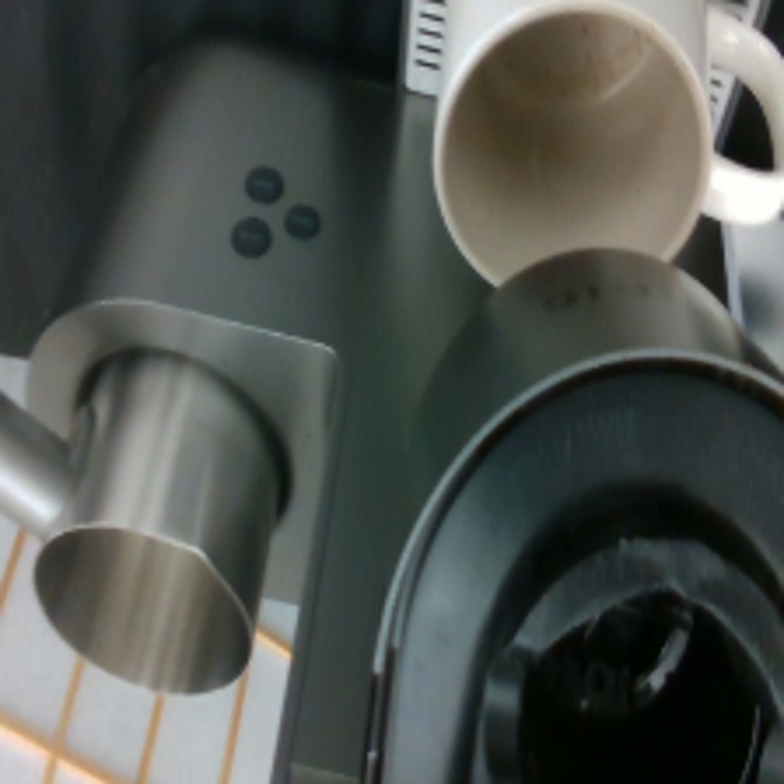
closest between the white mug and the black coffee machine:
The black coffee machine
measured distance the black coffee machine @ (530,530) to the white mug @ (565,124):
0.24 m
